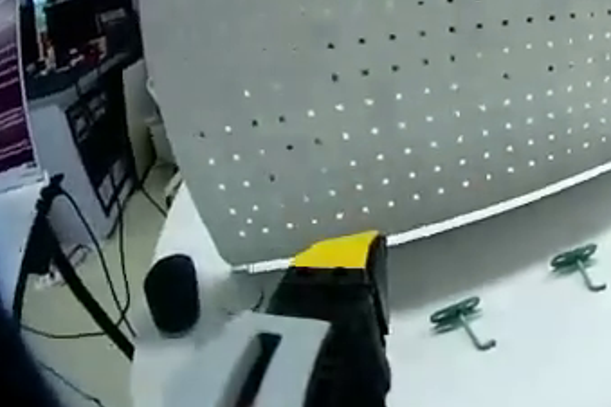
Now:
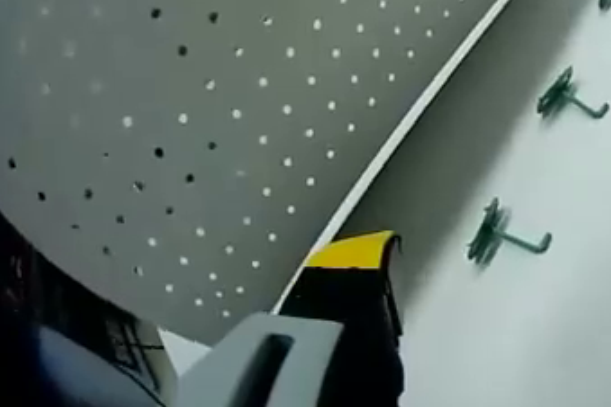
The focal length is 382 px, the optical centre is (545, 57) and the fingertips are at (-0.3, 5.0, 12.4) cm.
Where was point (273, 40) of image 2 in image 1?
[394, 110]
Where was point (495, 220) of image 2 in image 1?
[468, 312]
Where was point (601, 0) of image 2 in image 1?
out of view
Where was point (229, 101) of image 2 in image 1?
[345, 126]
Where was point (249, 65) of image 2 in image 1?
[370, 116]
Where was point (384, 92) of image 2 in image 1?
[455, 191]
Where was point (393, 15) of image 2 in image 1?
[489, 143]
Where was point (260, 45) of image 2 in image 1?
[384, 108]
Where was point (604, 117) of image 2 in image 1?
[599, 293]
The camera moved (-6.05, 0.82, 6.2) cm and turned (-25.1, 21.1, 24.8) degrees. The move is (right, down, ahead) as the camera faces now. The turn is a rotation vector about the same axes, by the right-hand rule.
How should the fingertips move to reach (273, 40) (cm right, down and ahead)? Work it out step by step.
In image 1: (394, 110)
Lens distortion: too large to triangulate
Depth ≈ 18.2 cm
Right of the camera ≈ -16.0 cm
Down from the camera ≈ -1.0 cm
From the fingertips = (right, down, depth) - fingertips = (-16.0, -1.0, 18.2) - (-0.3, 5.0, 12.4) = (-15.7, -6.0, 5.8) cm
Is that point where the fingertips would close? no
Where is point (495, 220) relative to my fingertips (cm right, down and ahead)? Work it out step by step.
In image 1: (468, 312)
Lens distortion: too large to triangulate
Depth ≈ 22.9 cm
Right of the camera ≈ -3.2 cm
Down from the camera ≈ 10.5 cm
From the fingertips = (right, down, depth) - fingertips = (-3.2, 10.5, 22.9) - (-0.3, 5.0, 12.4) = (-2.9, 5.5, 10.5) cm
Is that point where the fingertips would close? no
